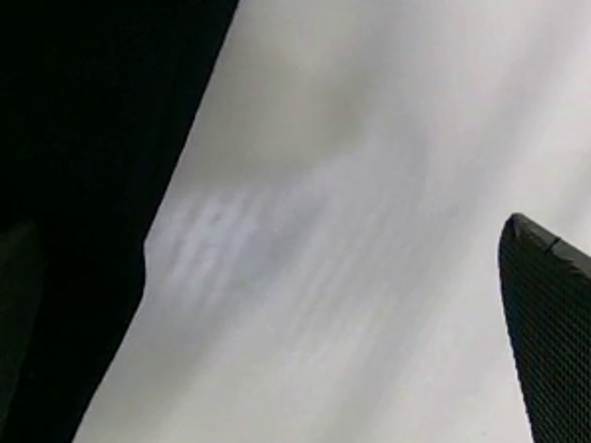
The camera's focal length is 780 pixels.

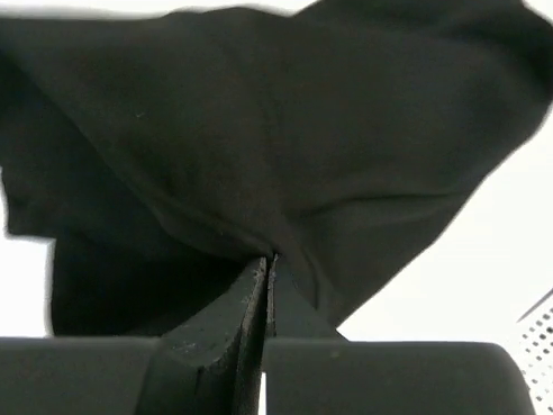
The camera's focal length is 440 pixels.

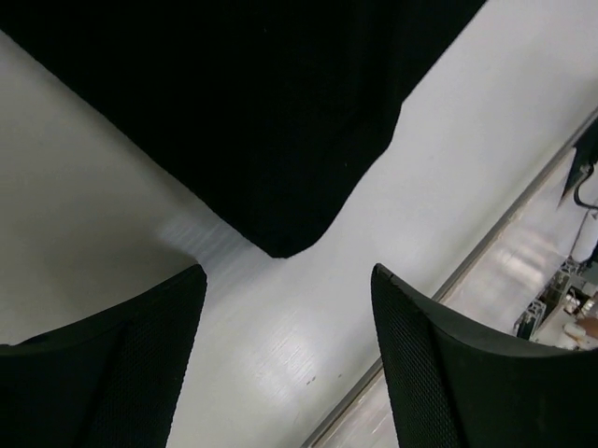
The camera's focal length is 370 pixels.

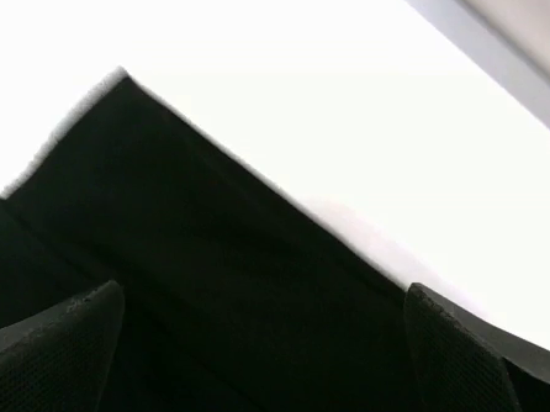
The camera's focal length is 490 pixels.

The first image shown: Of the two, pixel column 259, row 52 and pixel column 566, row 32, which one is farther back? Pixel column 566, row 32.
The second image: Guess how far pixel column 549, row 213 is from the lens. About 410 millimeters.
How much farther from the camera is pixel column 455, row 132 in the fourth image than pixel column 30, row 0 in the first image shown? 74 millimeters.
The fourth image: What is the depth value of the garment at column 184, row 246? About 188 millimeters.
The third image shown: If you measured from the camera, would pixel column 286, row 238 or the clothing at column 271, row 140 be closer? The clothing at column 271, row 140.
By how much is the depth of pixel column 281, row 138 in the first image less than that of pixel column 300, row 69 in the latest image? 32 millimeters.
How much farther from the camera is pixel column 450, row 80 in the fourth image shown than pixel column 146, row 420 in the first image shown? 28 millimeters.
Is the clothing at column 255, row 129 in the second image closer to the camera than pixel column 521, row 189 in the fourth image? Yes.
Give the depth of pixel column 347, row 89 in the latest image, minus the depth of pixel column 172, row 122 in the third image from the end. 38 millimeters.
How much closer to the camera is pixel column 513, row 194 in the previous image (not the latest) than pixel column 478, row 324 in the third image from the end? 96 millimeters.
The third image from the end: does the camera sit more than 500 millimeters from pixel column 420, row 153 No.
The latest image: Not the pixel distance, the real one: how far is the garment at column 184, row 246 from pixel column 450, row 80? About 133 millimeters.
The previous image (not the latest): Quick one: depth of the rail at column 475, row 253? About 361 millimeters.
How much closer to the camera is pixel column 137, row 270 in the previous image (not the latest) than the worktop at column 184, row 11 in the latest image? 62 millimeters.
